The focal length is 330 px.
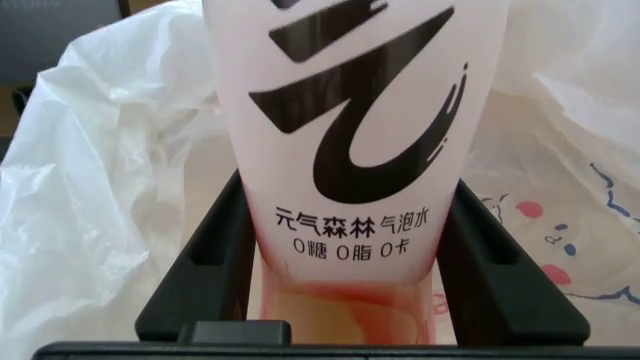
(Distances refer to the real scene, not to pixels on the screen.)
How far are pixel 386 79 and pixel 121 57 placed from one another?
119 mm

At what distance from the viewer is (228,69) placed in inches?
2.67

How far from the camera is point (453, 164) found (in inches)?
3.06

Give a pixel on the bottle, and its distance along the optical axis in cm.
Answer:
(356,130), 6.5 cm

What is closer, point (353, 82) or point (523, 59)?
point (353, 82)

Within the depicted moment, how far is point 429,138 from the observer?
0.07 m

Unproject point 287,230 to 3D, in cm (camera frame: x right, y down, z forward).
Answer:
(-0.8, 1.3, 8.2)

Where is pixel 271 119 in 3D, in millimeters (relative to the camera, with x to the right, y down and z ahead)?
(-10, -12, 67)

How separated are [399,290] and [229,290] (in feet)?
0.15

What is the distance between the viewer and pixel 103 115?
0.12 meters

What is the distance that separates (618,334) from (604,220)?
0.243 ft

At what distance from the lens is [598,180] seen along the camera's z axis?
0.601 ft

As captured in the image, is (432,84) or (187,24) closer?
(432,84)

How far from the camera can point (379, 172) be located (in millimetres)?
70

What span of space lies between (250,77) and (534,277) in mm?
76

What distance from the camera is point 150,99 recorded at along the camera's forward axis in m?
0.14

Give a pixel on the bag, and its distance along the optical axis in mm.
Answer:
(110, 190), 101 mm

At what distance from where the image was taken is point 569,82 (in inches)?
6.22

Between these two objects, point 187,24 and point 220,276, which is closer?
point 220,276
